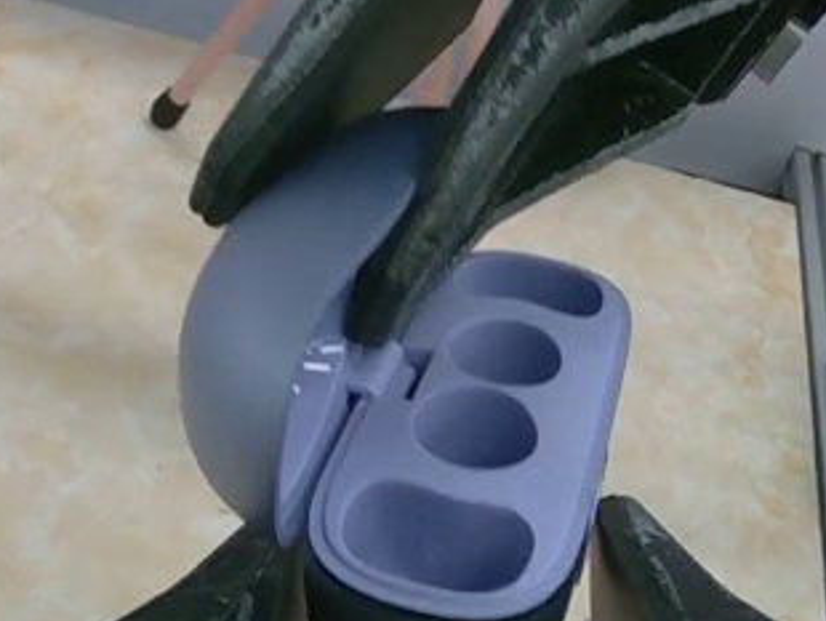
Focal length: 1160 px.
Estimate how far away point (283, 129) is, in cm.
12.4
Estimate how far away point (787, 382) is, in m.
0.694
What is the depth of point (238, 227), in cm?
12.4
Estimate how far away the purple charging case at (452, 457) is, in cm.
12.0
